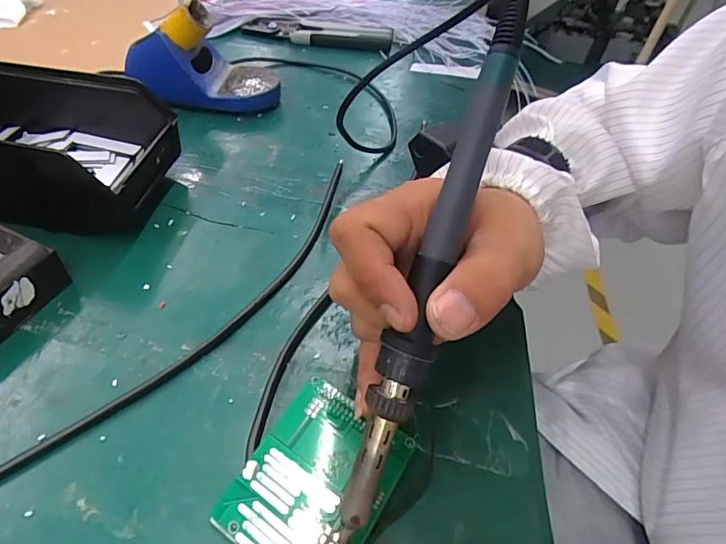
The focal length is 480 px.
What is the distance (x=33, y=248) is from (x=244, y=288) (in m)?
0.129

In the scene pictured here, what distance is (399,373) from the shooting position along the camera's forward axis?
19.5 centimetres

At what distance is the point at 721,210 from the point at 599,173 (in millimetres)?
71

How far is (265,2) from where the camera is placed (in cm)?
59.9

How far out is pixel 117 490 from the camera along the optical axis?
0.718ft

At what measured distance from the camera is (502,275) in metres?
0.191

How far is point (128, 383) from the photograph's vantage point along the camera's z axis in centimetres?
25.1

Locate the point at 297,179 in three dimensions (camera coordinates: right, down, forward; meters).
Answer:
(-0.056, -0.078, 0.386)

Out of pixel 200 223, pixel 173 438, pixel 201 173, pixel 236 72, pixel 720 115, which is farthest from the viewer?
pixel 236 72

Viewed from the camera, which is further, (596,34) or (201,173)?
(596,34)

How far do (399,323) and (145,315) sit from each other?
0.175 metres

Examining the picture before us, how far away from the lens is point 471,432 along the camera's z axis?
0.860 ft

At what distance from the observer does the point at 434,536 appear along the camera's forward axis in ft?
0.760

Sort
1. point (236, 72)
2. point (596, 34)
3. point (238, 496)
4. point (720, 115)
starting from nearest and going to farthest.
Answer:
point (238, 496)
point (720, 115)
point (236, 72)
point (596, 34)

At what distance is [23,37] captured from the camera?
495 mm

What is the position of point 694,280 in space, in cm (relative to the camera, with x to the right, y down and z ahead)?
(19.4, 0.3, 31.6)

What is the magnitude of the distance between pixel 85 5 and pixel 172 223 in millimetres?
463

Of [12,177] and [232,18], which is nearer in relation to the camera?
[12,177]

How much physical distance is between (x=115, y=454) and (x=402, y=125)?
1.223 ft

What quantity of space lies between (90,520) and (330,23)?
1.908ft

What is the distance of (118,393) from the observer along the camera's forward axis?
0.247m

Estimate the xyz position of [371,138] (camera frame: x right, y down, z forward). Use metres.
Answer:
(0.005, -0.128, 0.445)

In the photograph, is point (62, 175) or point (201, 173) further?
point (201, 173)
